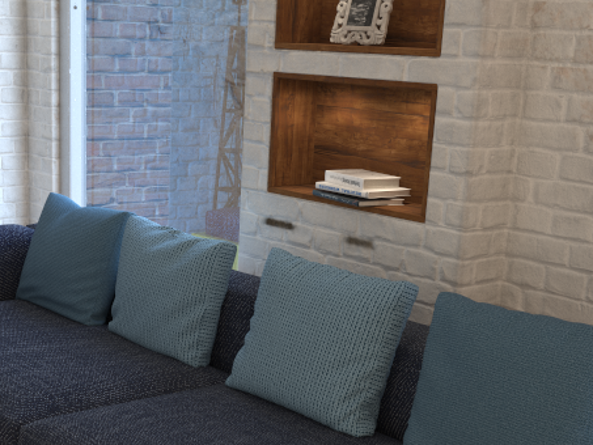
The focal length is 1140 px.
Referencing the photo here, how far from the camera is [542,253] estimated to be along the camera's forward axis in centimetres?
313

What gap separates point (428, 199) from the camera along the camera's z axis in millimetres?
3194

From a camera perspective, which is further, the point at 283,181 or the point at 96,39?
the point at 96,39

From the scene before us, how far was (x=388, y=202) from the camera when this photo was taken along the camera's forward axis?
340 cm

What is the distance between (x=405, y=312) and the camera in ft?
9.41

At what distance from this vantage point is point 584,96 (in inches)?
119

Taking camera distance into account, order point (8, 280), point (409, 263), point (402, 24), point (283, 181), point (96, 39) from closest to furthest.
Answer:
point (409, 263)
point (402, 24)
point (283, 181)
point (8, 280)
point (96, 39)

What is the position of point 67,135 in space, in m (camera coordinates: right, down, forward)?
(-1.01, -0.38, 5.07)

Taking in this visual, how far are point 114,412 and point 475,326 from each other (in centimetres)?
96

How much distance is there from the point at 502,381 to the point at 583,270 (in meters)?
0.67

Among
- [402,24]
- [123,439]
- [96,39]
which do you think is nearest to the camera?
[123,439]

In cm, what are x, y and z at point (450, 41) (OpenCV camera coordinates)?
(40, -46, 311)

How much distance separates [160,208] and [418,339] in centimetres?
196

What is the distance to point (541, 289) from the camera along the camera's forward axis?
3.14m

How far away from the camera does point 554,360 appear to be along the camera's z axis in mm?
2412

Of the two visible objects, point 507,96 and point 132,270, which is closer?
point 507,96

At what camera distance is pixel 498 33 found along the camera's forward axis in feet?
10.1

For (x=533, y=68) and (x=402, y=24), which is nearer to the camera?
(x=533, y=68)

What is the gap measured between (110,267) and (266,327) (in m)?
0.94

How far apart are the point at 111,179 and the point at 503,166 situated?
2218mm

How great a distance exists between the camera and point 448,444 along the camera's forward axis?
2552 mm

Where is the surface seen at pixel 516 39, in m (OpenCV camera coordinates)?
(0.57, -0.46, 3.12)

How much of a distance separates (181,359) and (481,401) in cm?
116
